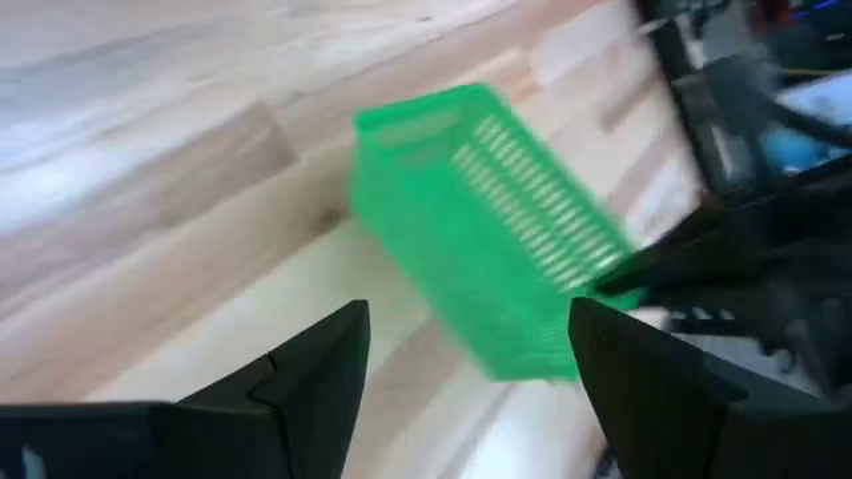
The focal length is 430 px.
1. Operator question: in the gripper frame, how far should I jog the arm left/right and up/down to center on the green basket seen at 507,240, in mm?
Right 35 mm, down 30 mm.
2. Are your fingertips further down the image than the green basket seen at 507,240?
Yes.
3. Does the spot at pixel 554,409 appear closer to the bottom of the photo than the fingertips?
Yes.
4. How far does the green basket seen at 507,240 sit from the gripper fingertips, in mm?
153 mm.
